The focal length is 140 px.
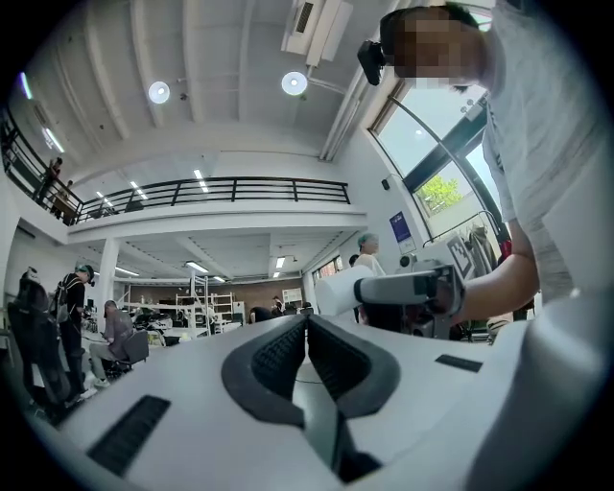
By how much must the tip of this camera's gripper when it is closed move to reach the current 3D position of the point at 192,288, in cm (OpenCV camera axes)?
(-173.0, 61.3, 170.8)

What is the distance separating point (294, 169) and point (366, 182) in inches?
70.50

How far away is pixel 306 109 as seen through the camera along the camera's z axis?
121.85 inches

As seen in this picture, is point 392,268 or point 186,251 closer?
point 392,268

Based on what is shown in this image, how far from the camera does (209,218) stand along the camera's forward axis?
7.072 feet

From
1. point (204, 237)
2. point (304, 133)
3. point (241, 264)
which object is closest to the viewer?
point (204, 237)

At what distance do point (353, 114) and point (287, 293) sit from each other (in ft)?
21.924

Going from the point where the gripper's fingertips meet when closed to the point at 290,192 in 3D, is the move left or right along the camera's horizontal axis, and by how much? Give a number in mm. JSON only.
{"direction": "left", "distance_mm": 344}

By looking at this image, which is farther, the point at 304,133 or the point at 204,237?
the point at 304,133

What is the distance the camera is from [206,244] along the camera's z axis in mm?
3144

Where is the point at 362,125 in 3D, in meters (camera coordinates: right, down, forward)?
(1.322, -2.815, 2.712)

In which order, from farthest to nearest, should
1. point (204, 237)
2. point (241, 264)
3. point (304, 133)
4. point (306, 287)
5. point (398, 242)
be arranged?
point (306, 287) > point (241, 264) > point (304, 133) > point (204, 237) > point (398, 242)

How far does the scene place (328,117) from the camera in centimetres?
333.5

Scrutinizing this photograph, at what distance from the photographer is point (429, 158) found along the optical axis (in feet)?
5.775

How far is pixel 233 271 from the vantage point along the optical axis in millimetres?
5623

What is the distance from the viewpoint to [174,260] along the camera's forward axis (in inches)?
141.46

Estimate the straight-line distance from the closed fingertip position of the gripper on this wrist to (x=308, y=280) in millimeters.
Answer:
6457

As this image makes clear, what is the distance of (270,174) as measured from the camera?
3.142 meters

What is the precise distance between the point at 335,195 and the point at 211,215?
2.613 metres

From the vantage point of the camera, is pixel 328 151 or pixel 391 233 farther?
pixel 328 151

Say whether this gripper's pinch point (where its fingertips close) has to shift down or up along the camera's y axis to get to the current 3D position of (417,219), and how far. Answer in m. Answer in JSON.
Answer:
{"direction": "up", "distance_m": 0.462}

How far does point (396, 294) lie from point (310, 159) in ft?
14.139

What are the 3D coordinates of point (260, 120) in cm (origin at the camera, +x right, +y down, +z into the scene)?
(-127.5, -348.9, 322.6)

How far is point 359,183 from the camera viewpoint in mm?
3067

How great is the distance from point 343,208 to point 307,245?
5.688 ft

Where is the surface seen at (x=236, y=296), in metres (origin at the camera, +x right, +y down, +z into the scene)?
(-3.029, 2.293, 5.765)

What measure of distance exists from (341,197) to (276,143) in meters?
2.324
